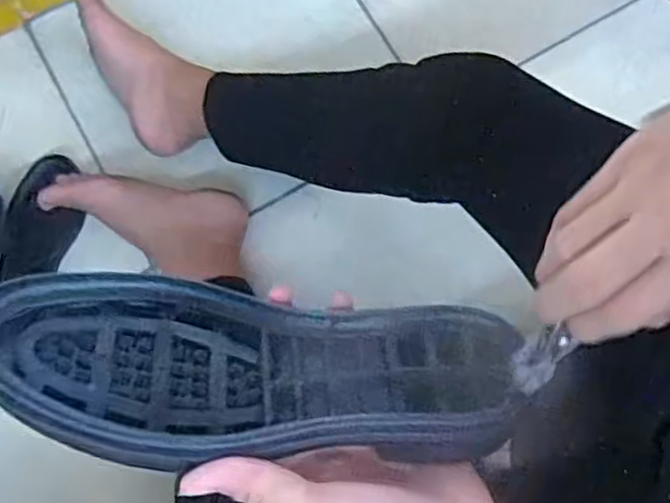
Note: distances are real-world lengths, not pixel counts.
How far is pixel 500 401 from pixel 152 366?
164mm

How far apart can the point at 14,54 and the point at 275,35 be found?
0.35 m

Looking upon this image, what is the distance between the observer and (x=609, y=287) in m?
0.28

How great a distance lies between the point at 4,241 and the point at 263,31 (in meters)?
0.42

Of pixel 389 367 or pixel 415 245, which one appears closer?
pixel 389 367

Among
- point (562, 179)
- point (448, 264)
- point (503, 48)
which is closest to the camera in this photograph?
point (562, 179)

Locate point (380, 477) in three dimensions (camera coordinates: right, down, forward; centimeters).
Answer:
(2.0, 10.2, 32.3)

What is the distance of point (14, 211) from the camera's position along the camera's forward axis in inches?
35.69

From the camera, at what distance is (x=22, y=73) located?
1030 mm

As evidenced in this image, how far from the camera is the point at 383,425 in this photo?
0.33 metres

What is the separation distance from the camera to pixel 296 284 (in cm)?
90.7

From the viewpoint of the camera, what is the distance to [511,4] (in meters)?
0.97

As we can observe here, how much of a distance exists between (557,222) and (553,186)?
0.34 m

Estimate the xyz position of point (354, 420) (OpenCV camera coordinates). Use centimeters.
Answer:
(0.9, 7.8, 32.9)

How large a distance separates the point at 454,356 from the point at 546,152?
34.0cm

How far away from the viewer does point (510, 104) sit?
25.51 inches

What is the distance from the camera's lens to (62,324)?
1.141 feet

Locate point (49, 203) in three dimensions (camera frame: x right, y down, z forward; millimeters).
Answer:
(-328, -54, 892)

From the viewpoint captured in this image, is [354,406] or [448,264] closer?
[354,406]

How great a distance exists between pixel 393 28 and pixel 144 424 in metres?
0.78

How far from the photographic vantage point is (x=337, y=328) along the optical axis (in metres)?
0.35

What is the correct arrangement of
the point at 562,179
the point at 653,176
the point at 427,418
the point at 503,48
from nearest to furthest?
the point at 653,176 → the point at 427,418 → the point at 562,179 → the point at 503,48

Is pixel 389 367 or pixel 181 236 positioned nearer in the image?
pixel 389 367
